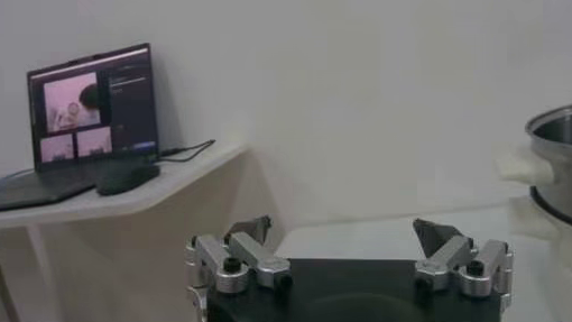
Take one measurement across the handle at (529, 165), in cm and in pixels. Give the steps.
Actual size ~ 4.9 cm
Endpoints: (496, 165), (550, 165)
Size in pixels = 550 - 496 = 54 px
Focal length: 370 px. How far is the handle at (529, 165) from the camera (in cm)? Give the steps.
Distance from the camera = focal length * actual size / size in pixels = 370 * 4.9 / 54 = 33.6 cm
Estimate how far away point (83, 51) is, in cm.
88.9
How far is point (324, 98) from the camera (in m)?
0.77
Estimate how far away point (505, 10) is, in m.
0.67
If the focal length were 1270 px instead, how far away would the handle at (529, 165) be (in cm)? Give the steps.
Distance from the camera = focal length * actual size / size in pixels = 1270 * 4.9 / 54 = 115.2 cm
